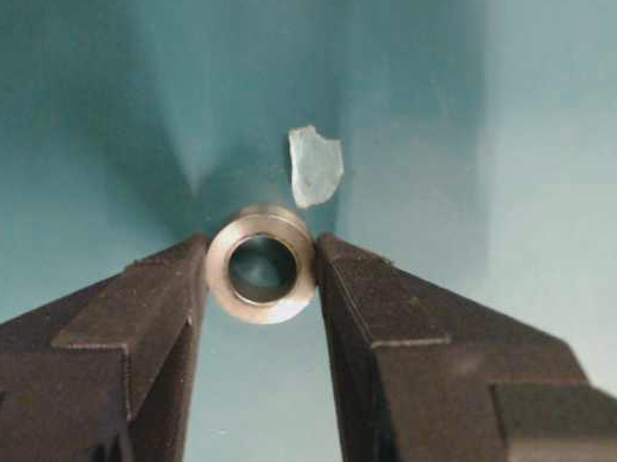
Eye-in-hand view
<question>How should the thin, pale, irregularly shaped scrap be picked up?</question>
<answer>Gently, by lifting one edge</answer>
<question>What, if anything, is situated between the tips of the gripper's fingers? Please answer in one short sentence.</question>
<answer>A small, shiny ring-shaped object is between the fingertips.</answer>
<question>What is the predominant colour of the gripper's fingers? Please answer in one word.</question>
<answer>Brown</answer>
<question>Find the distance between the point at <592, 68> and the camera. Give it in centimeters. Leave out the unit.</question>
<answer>15.9</answer>
